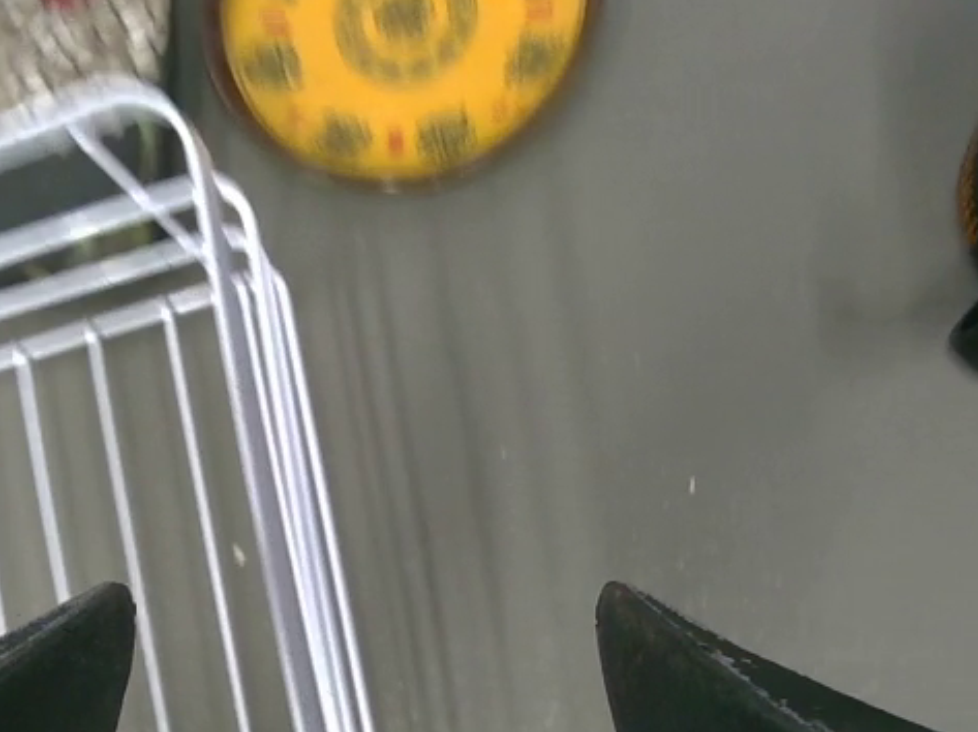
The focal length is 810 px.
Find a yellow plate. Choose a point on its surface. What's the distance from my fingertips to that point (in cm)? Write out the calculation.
Where the fingertips would meet: at (364, 600), depth ≈ 14.9 cm
Yellow plate: at (387, 85), depth ≈ 31.1 cm
Forward = object depth − fingertip depth = 31.1 − 14.9 = 16.2 cm
Right of the fingertips ≈ 0.5 cm
Down from the fingertips ≈ -17.6 cm
Total distance = √(forward² + right² + down²) = √(16.2² + 0.5² + (-17.6)²) = 23.9 cm
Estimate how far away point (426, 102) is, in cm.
30.8
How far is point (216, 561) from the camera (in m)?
0.313
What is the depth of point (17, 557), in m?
0.327
